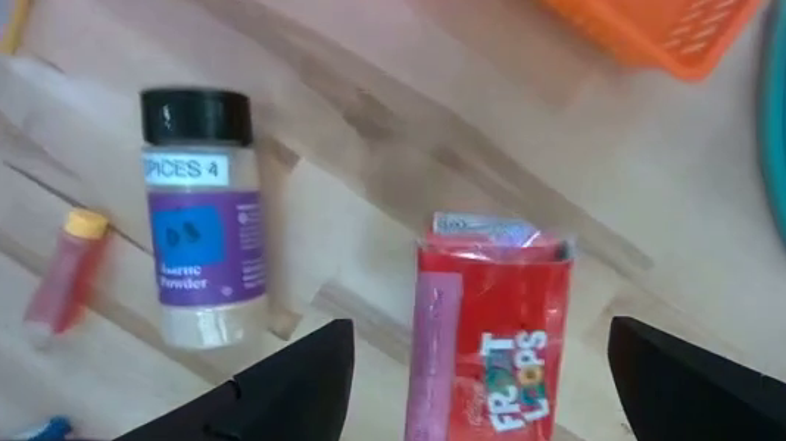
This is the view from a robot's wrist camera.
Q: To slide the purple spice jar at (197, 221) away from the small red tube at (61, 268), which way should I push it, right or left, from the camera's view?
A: right
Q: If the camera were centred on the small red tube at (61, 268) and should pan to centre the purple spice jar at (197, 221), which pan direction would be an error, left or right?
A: left
